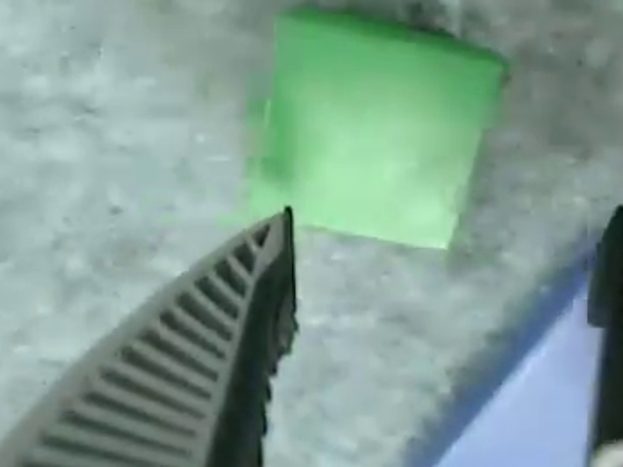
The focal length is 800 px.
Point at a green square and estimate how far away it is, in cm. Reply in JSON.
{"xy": [378, 114], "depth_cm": 12.7}
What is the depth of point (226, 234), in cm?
14.9
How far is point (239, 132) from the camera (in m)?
0.140
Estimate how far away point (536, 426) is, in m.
0.161
